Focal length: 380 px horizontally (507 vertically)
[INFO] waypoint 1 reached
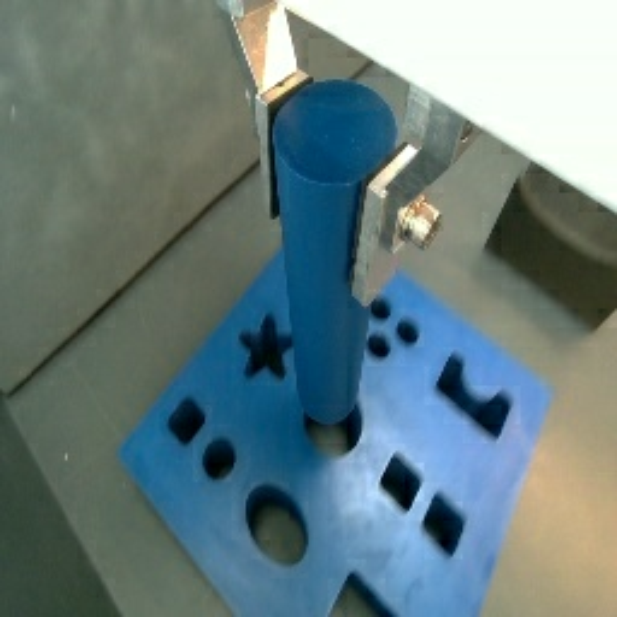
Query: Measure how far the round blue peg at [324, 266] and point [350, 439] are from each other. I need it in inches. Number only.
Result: 7.7
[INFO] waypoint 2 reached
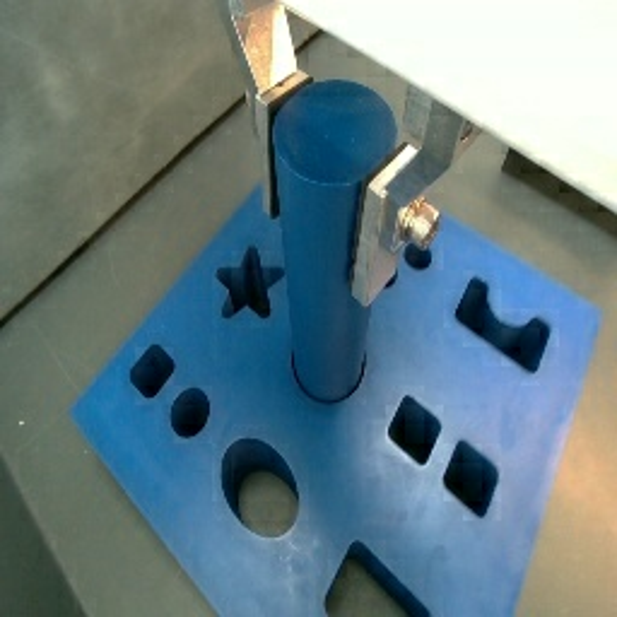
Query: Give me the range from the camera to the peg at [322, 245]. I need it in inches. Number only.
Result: 5.2
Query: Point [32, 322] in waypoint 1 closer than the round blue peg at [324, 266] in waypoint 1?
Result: No.
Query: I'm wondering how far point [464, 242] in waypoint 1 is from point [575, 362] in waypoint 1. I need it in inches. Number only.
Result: 5.3
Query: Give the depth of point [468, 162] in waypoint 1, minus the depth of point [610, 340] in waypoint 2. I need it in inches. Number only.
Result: 7.5
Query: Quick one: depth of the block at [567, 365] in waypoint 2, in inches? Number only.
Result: 8.3
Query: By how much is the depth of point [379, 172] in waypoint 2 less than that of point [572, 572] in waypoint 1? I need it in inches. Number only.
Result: 6.3
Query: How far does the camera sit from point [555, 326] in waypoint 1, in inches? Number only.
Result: 14.3
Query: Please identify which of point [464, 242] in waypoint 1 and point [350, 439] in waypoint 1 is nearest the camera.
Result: point [350, 439] in waypoint 1
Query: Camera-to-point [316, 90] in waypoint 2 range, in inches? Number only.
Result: 5.2
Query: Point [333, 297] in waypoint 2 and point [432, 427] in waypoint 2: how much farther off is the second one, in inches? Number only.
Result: 2.3
